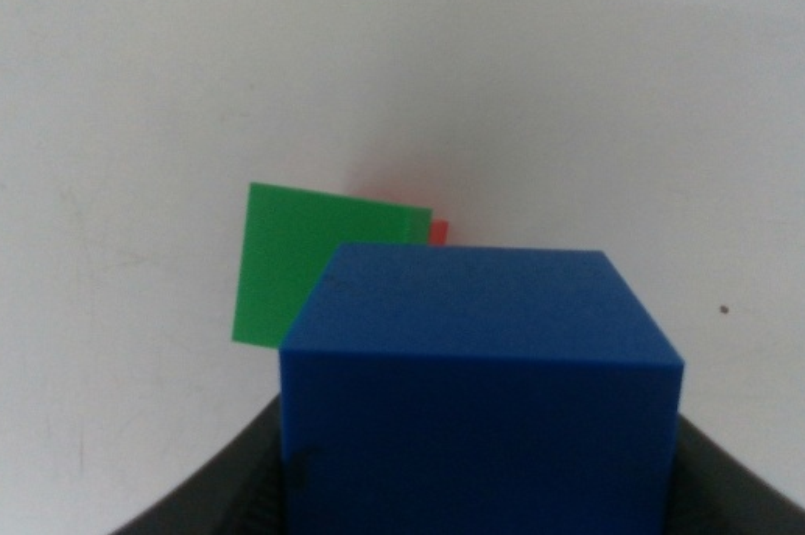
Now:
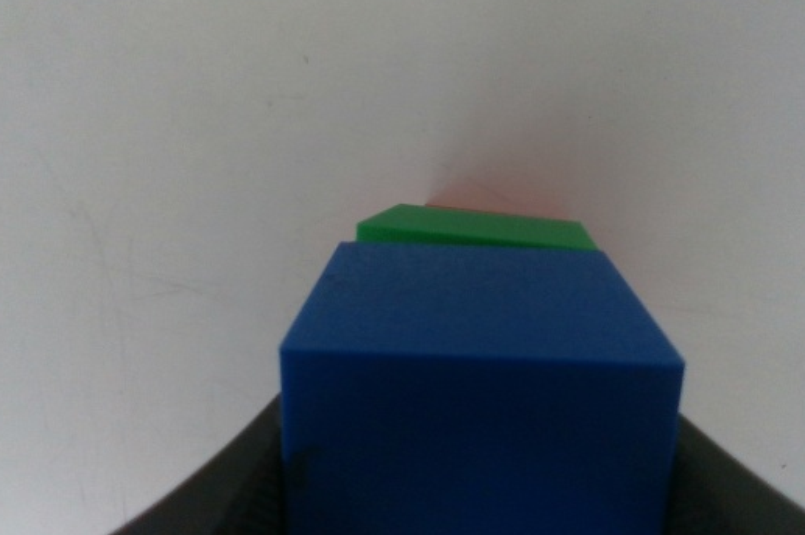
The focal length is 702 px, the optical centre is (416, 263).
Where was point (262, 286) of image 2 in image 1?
[207, 260]
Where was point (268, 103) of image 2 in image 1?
[222, 116]
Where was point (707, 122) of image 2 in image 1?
[555, 146]
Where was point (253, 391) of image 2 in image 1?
[195, 347]
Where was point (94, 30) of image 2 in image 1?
[91, 54]
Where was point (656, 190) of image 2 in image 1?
[516, 197]
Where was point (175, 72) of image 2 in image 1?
[151, 89]
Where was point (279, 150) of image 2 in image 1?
[228, 152]
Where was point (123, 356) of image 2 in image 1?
[92, 313]
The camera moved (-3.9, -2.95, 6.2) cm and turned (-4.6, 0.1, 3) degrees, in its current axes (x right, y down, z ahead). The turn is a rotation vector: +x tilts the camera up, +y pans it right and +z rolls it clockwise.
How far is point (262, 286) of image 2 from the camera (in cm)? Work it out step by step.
Match in image 1: (207, 260)
Lens distortion: small
With the camera's turn undone = (207, 260) rotated by (4.6, -0.1, -3) degrees = (204, 215)
Parallax in y = 215 - 286 = -71 px
Pixels from centre = 215 - 263 = -48 px
Depth = (focal length * move down - pixels from centre * move ahead) / parallax = (702 * (-2.95) - (-48) * 6.2) / (-71) = (-2070.9 - (-297.6)) / (-71) = -1773.3 / (-71) = 25.0 cm
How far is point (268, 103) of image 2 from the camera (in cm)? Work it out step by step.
Match in image 1: (222, 116)
Lens distortion: small
With the camera's turn undone = (222, 116) rotated by (4.6, -0.1, -3) degrees = (208, 67)
Parallax in x = 208 - 268 = -60 px
Pixels from centre = 208 - 416 = -208 px
Depth = (focal length * move right - pixels from centre * move ahead) / parallax = (702 * (-3.9) - (-208) * 6.2) / (-60) = (-2737.8 - (-1289.6)) / (-60) = -1448.2 / (-60) = 24.1 cm
